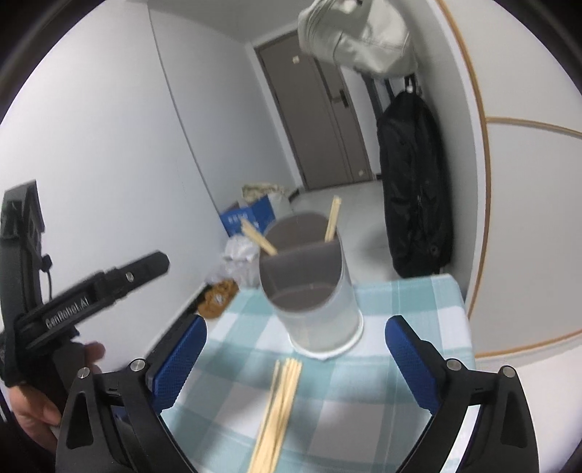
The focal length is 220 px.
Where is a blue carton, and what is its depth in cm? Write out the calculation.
Location: (259, 214)
Edge pixels: (225, 229), (273, 211)
Span in pixels = √((273 - 225)² + (229 - 211)²) = 51 px
Physical span ≈ 35.5 cm
Depth = focal length × physical span / span in pixels = 220 × 35.5 / 51 = 153.1 cm
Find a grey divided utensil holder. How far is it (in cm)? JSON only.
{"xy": [304, 307], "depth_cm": 26.3}
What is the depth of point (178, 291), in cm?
114.4
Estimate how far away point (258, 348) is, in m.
0.34
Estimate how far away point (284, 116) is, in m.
2.26
